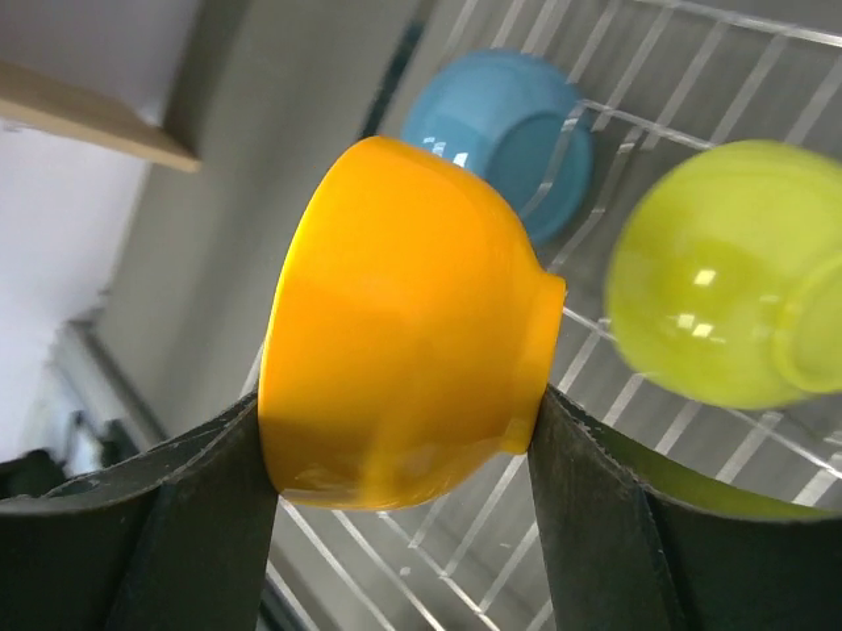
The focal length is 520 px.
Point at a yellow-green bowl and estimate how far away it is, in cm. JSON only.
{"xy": [724, 292], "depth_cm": 17.7}
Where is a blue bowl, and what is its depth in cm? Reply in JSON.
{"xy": [492, 112], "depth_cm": 24.3}
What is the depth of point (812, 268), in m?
0.164
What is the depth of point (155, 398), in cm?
59.4
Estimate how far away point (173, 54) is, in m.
0.611
